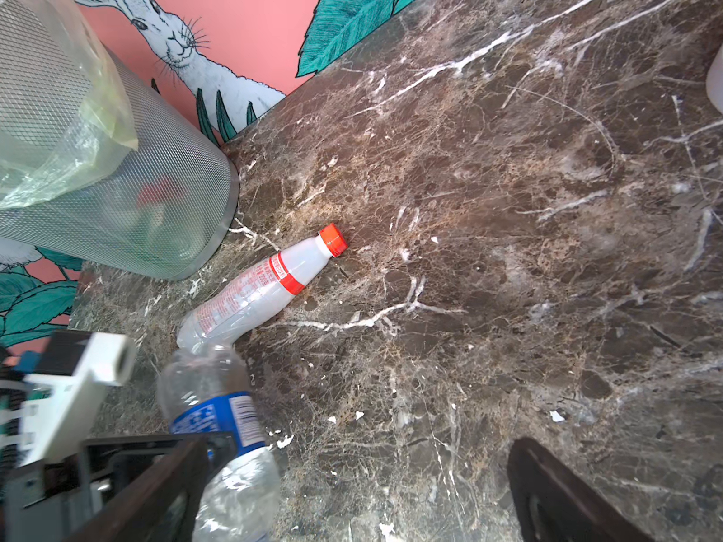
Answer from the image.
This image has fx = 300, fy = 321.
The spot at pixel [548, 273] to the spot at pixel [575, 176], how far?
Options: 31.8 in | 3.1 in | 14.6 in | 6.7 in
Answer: 3.1 in
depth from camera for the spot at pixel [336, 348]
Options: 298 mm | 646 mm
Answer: 298 mm
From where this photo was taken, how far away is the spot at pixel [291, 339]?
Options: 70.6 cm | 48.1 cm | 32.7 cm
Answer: 32.7 cm
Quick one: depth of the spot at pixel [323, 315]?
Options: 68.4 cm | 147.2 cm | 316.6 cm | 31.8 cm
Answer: 31.8 cm
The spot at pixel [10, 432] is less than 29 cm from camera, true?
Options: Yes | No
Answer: Yes
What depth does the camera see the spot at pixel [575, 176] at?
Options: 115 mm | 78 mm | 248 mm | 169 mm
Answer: 248 mm
